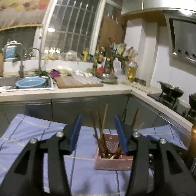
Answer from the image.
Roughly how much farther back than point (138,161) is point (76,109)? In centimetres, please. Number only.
62.6
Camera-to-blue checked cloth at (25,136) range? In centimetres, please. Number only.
29.7
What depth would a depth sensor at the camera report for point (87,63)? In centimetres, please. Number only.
112.4
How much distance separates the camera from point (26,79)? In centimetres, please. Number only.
63.7
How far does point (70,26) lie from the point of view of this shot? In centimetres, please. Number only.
97.8
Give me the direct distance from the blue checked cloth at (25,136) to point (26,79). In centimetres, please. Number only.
56.8
